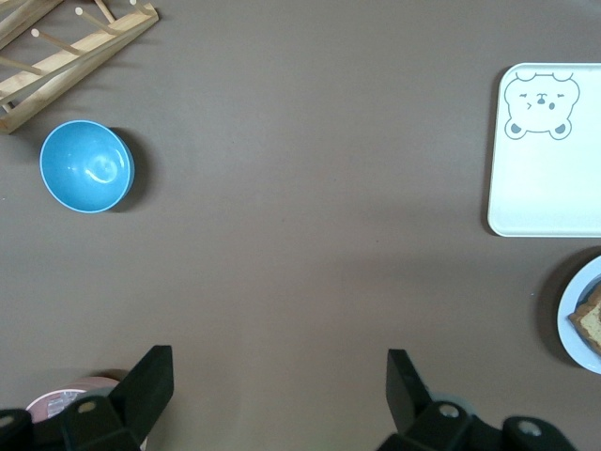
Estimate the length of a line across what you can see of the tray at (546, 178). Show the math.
Physical size ≈ 27.0 cm
Edges: (544, 63), (544, 236)
Size in the image = 236 - 63 = 173 px
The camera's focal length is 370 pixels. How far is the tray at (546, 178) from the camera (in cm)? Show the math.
Distance from the camera = focal length × physical size / size in the image = 370 × 27.0 / 173 = 57.7 cm
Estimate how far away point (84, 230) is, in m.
0.60
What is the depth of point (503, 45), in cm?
55.0
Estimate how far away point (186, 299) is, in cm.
61.6
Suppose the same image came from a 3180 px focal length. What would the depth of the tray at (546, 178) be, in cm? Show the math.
Distance from the camera = focal length × physical size / size in the image = 3180 × 27.0 / 173 = 496.3 cm
